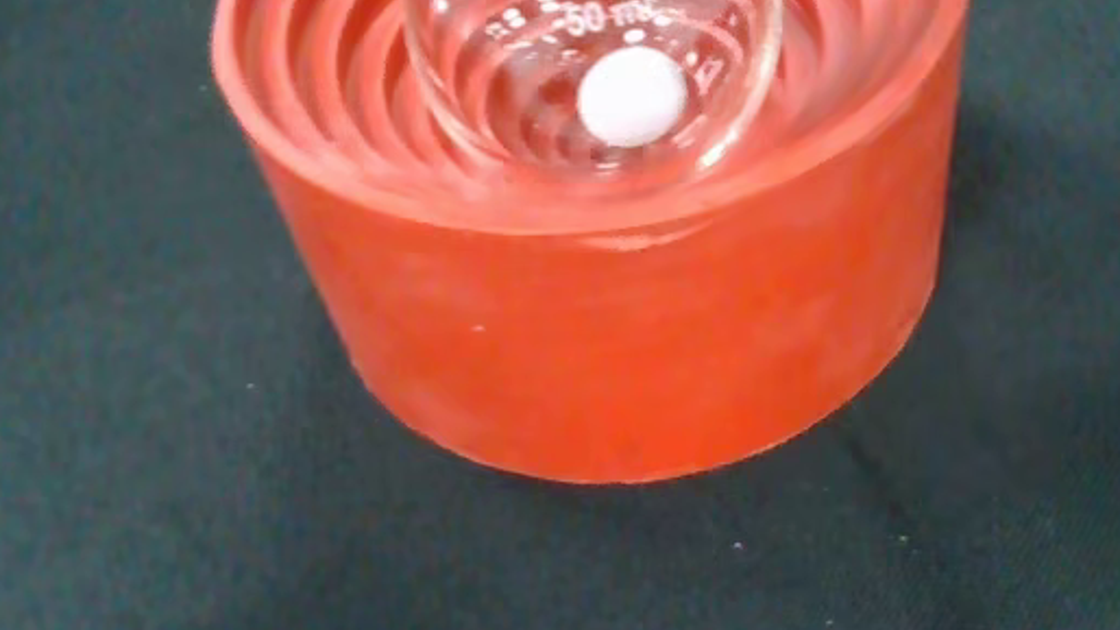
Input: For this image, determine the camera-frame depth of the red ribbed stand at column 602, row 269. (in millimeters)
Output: Around 145 mm
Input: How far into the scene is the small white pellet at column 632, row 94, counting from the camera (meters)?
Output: Around 0.156 m
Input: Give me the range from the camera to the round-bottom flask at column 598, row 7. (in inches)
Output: Around 6.1 in
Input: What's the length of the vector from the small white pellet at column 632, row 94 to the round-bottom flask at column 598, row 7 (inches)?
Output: Around 0.4 in
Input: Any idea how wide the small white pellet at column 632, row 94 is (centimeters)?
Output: Around 1.3 cm
